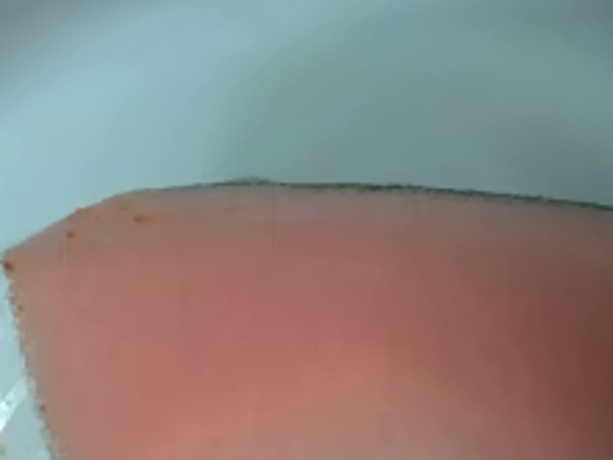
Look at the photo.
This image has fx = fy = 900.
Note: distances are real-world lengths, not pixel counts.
The distance from point column 112, row 314 to point column 395, row 123 is 1.6 inches.
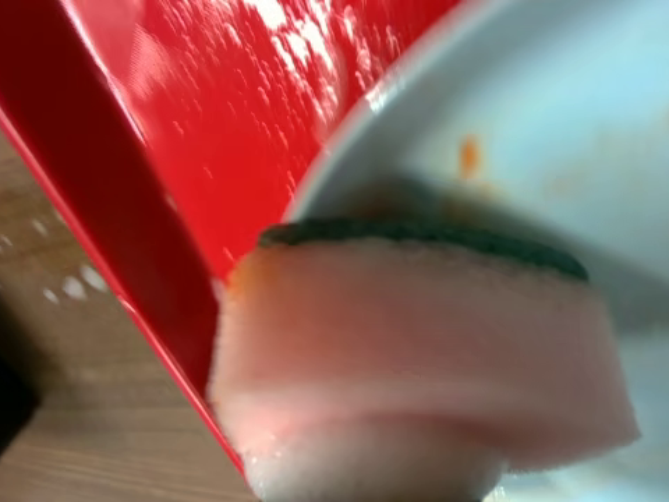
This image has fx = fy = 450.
The distance from point column 382, row 197 to point column 386, row 368 is 1.2 inches.
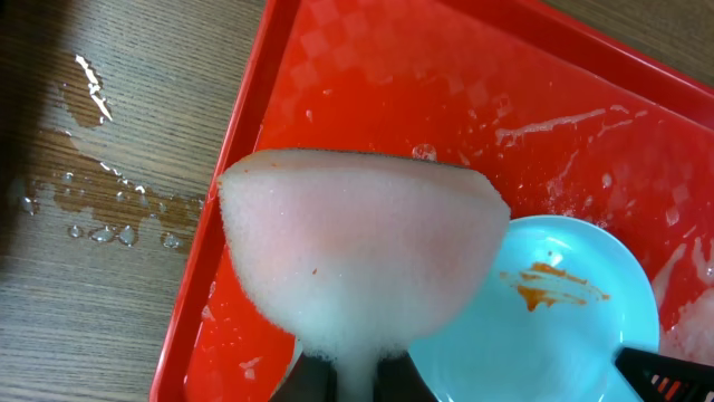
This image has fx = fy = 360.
The distance from point column 653, row 207 to point column 683, row 199 is 1.0 inches.
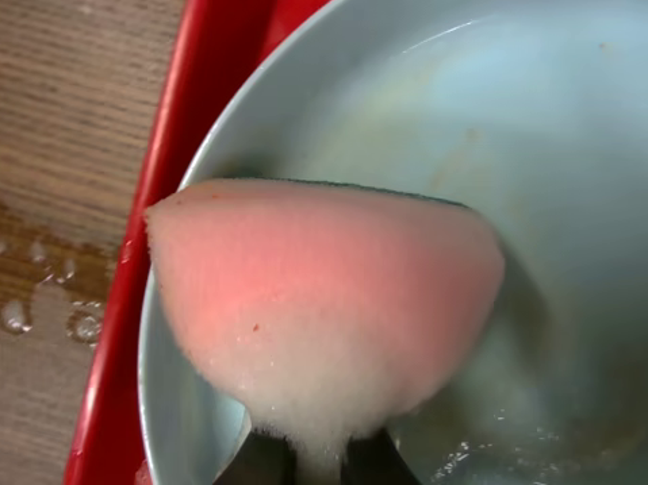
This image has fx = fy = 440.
The distance from point column 8, row 120 to point column 555, row 408 is 6.1 inches.
